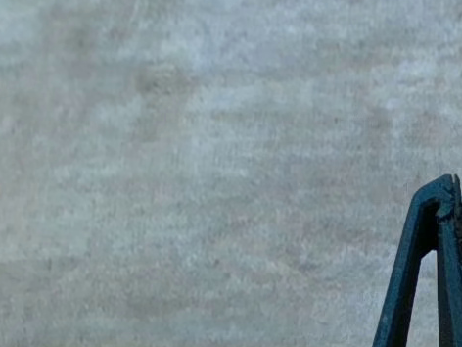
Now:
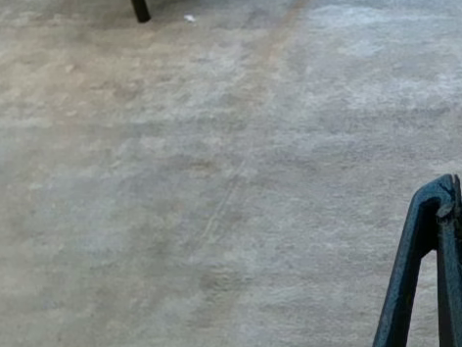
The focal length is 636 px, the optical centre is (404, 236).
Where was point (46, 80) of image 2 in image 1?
out of view
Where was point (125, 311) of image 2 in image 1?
[51, 123]
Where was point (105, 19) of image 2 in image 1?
out of view
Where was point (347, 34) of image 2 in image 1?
out of view
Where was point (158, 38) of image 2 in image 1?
out of view
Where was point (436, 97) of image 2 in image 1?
out of view
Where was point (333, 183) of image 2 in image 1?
out of view
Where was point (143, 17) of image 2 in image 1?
out of view
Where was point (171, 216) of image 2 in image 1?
out of view
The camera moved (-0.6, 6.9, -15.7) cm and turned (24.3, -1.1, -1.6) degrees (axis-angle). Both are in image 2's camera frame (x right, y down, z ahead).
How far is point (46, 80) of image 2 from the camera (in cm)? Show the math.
Match in image 1: out of view, so can't triangulate
Depth by eye: about 123.5 cm
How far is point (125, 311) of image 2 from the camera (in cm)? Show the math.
Match in image 1: (51, 123)
Lens distortion: small
Corrected for the turn = (51, 123) rotated by (-24.3, 1.1, 1.6) degrees = (62, 387)
Shift in y = 387 - 311 = 76 px
Pixels from centre = 387 - 236 = 151 px
Depth = (focal length * move down - pixels from centre * move ahead) / shift = (636 * 6.9 - 151 * (-15.7)) / 76 = (4388.4 - (-2370.7)) / 76 = 6759.1 / 76 = 88.9 cm
